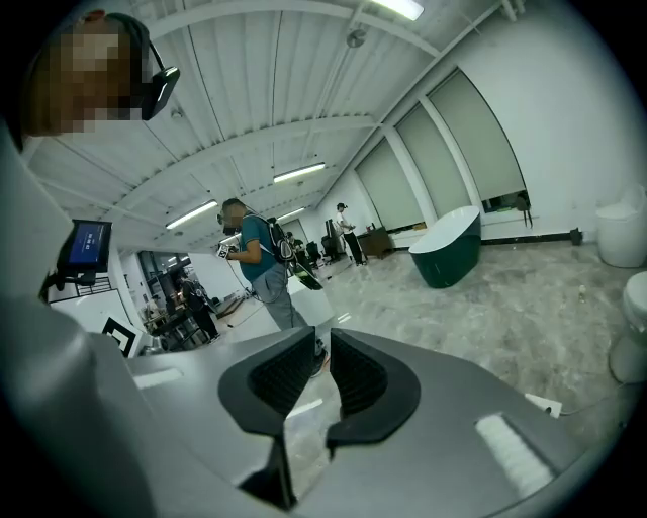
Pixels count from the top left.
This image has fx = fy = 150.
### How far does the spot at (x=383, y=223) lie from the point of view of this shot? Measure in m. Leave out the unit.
4.075

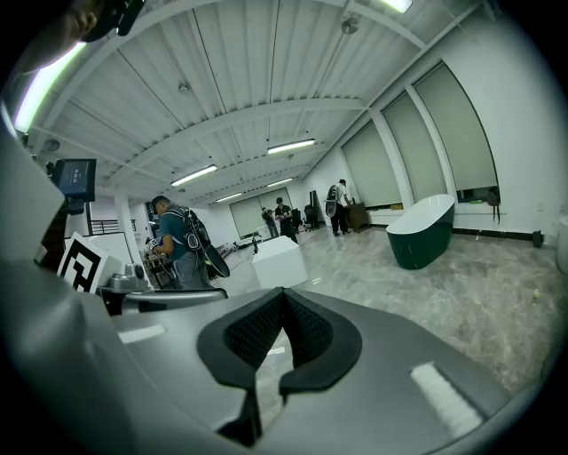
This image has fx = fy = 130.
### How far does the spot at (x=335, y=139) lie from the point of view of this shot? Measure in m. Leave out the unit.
3.539

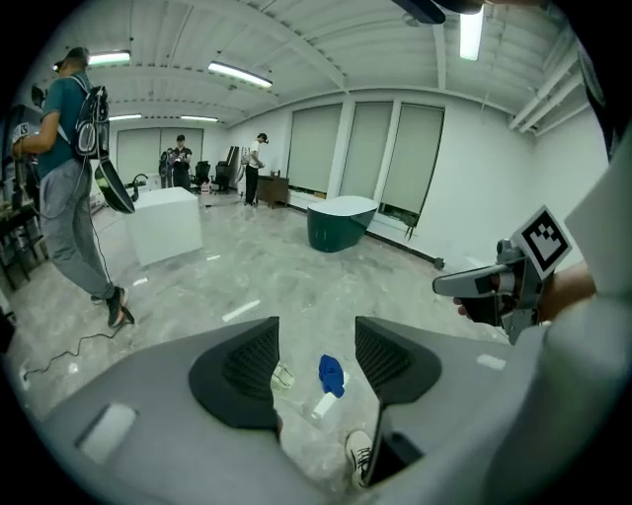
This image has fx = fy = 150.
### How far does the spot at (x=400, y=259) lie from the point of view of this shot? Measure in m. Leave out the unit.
2.055

